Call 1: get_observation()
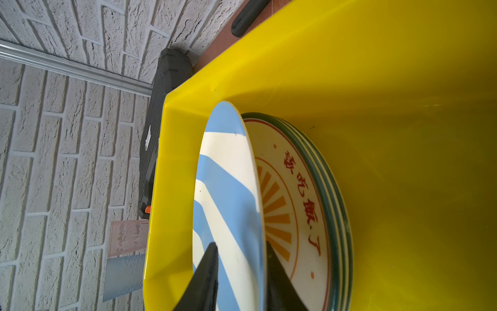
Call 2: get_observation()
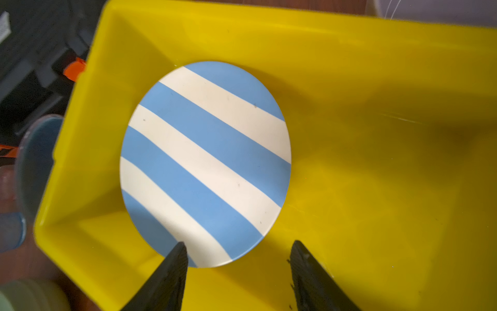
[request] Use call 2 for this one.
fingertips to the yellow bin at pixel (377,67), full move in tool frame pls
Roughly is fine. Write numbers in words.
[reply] Ninety-two millimetres right, eighty-two millimetres up, sixty-one millimetres forward.
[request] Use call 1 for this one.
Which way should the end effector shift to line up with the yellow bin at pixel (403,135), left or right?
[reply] Right.
